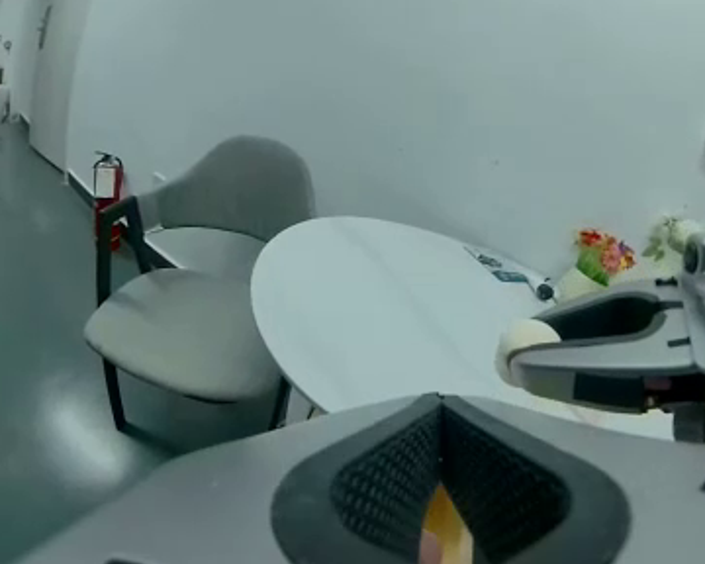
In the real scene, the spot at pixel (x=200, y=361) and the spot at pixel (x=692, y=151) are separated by 124.9 centimeters, point to point.
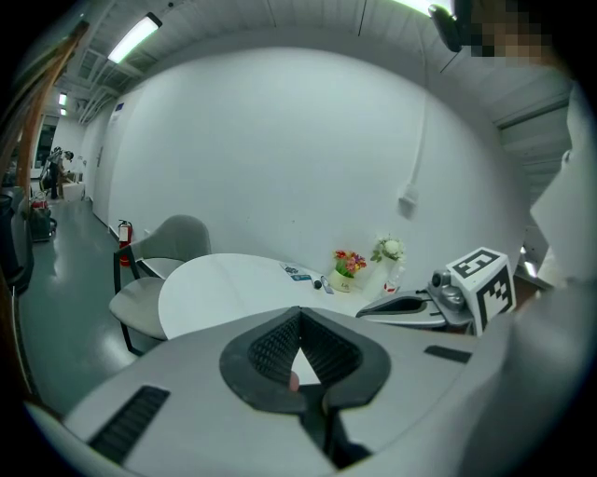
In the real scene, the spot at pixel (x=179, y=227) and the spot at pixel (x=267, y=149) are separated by 66.6 centimeters, point to point.
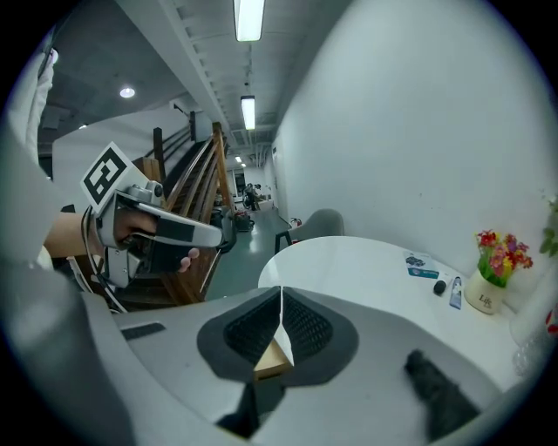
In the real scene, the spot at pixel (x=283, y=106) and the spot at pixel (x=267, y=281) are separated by 270.9 centimeters, point to point.
